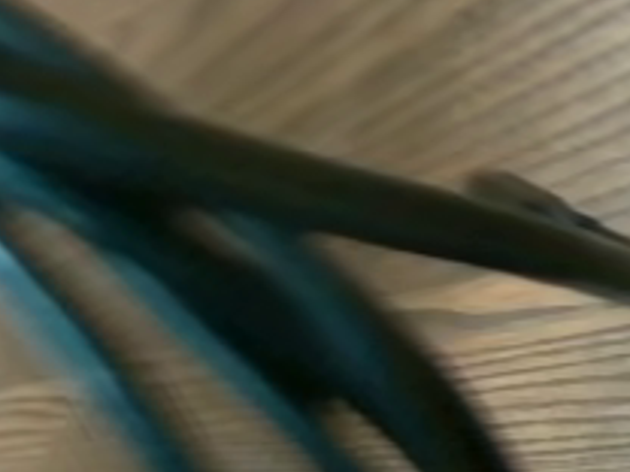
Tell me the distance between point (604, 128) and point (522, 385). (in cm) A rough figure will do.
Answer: 9 cm.
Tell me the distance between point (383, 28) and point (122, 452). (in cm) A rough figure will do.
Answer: 22 cm.
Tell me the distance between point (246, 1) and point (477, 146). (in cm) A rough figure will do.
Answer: 10 cm.
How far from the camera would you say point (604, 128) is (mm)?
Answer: 274 mm.
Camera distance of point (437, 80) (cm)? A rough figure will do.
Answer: 30 cm.
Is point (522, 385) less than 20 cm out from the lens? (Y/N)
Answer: N.
